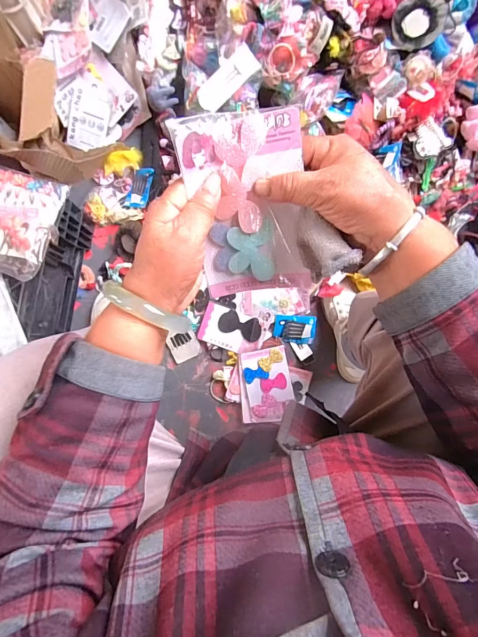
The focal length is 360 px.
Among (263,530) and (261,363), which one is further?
(261,363)

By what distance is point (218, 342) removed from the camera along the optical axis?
77.5cm

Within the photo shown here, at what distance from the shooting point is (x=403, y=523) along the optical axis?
191 mm

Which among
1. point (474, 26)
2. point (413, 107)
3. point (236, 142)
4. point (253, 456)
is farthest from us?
point (474, 26)

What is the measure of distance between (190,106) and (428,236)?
672 millimetres

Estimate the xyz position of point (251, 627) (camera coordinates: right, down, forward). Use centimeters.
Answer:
(0.5, 14.0, 16.3)

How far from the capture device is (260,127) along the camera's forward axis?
26.3 centimetres

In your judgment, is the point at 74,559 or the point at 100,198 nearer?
the point at 74,559

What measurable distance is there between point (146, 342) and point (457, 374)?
230mm

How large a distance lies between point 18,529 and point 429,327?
12.51 inches

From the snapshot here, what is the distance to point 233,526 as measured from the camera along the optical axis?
0.734 ft

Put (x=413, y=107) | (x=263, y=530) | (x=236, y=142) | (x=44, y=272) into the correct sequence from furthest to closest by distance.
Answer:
1. (x=413, y=107)
2. (x=44, y=272)
3. (x=236, y=142)
4. (x=263, y=530)

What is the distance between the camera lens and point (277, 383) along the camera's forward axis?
76.1 centimetres

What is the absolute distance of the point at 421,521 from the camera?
19.1cm

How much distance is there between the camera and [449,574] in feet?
0.531

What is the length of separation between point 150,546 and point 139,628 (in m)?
0.045

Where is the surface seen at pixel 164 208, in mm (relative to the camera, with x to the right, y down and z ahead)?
(-55, -81, 263)

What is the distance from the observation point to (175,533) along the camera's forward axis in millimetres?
232

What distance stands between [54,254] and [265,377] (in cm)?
48.3

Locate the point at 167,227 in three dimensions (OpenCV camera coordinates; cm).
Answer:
(-5.1, -6.5, 25.5)

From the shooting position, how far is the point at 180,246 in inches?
9.88

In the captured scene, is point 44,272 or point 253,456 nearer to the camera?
point 253,456

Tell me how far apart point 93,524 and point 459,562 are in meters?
0.230
